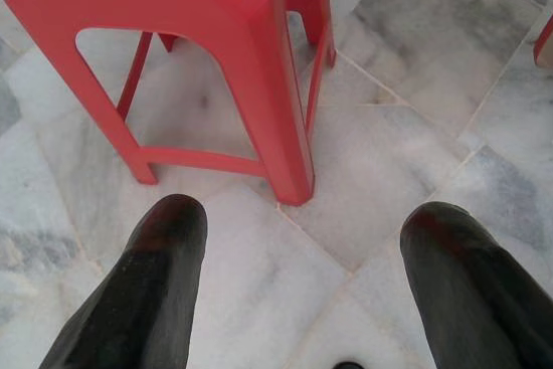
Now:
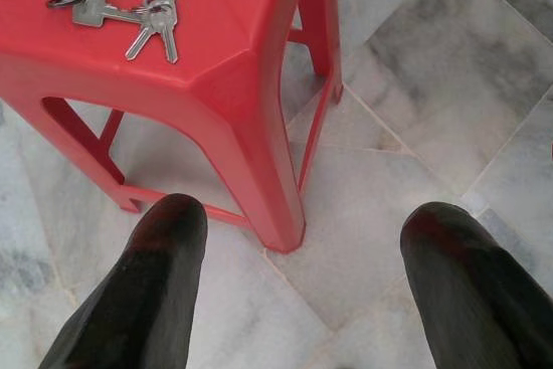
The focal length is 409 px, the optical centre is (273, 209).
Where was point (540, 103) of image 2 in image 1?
[520, 47]
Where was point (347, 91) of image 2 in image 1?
[340, 56]
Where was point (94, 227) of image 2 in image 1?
[113, 202]
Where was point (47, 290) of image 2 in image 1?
[73, 263]
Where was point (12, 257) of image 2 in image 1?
[38, 238]
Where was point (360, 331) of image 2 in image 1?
[377, 269]
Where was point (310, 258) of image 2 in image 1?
[322, 208]
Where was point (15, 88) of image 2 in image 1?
[52, 26]
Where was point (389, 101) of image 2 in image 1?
[380, 60]
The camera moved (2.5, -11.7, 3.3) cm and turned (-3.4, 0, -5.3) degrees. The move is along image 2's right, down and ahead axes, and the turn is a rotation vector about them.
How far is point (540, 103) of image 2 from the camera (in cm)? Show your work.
In image 1: (520, 47)
Lens distortion: small
Without the rotation = (520, 47) rotated by (3.4, 0, 5.3) degrees = (541, 43)
Parallax in y = 43 - 103 = -60 px
Pixels from centre = 43 - 209 = -166 px
Depth = (focal length * move down - pixels from centre * move ahead) / parallax = (409 * (-11.7) - (-166) * 3.3) / (-60) = (-4785.3 - (-547.8)) / (-60) = -4237.5 / (-60) = 70.6 cm
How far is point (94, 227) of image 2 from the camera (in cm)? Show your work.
In image 1: (113, 202)
Lens distortion: small
Without the rotation = (113, 202) rotated by (3.4, 0, 5.3) degrees = (115, 163)
Parallax in y = 163 - 227 = -64 px
Pixels from centre = 163 - 209 = -46 px
Depth = (focal length * move down - pixels from centre * move ahead) / parallax = (409 * (-11.7) - (-46) * 3.3) / (-64) = (-4785.3 - (-151.8)) / (-64) = -4633.5 / (-64) = 72.4 cm
